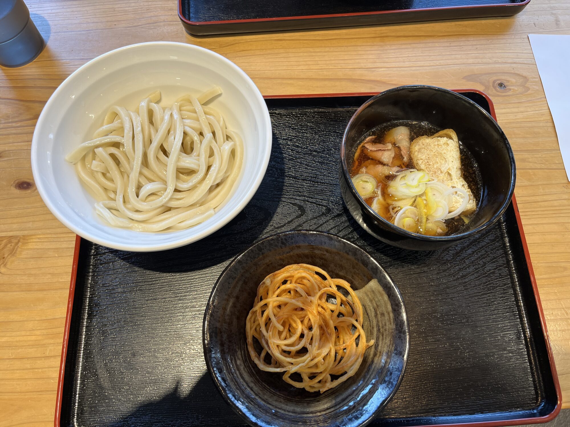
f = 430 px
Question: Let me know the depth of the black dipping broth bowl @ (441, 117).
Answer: 385 mm

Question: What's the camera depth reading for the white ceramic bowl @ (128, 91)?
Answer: 387 mm

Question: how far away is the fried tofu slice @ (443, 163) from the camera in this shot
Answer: 371 mm

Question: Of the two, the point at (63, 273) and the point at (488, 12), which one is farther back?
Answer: the point at (488, 12)

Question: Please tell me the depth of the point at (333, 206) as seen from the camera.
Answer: 402 mm

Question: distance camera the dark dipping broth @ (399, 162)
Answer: 387 mm

